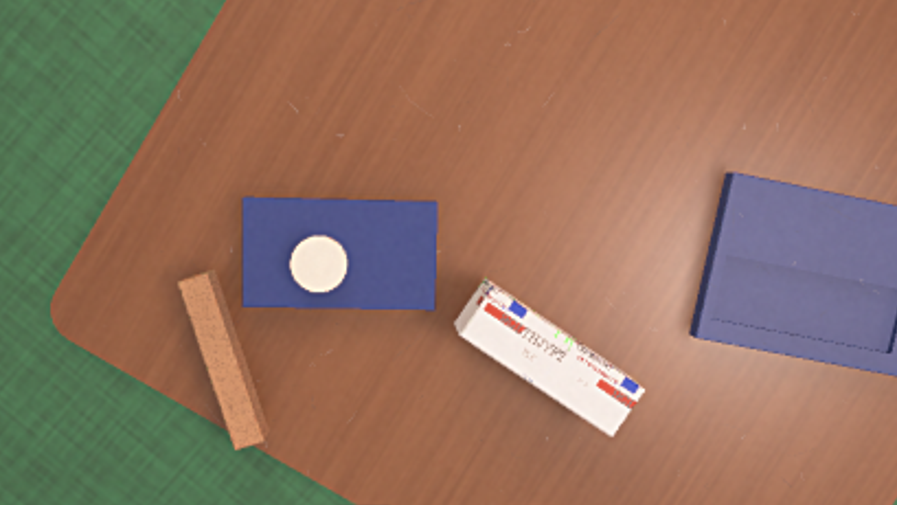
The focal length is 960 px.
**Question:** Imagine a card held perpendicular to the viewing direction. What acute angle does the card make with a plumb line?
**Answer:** 84 degrees

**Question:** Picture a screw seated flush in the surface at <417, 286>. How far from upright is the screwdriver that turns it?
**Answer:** 0 degrees

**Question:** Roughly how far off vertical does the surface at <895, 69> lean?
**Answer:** 90 degrees

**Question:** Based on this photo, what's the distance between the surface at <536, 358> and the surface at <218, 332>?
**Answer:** 5.2 in

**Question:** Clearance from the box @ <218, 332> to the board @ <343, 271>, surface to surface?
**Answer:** 0.3 in

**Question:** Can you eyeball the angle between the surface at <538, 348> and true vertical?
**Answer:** 90 degrees

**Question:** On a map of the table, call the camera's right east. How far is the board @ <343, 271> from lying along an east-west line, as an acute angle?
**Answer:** 1 degree

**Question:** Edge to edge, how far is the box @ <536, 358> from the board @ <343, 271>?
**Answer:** 0.4 in

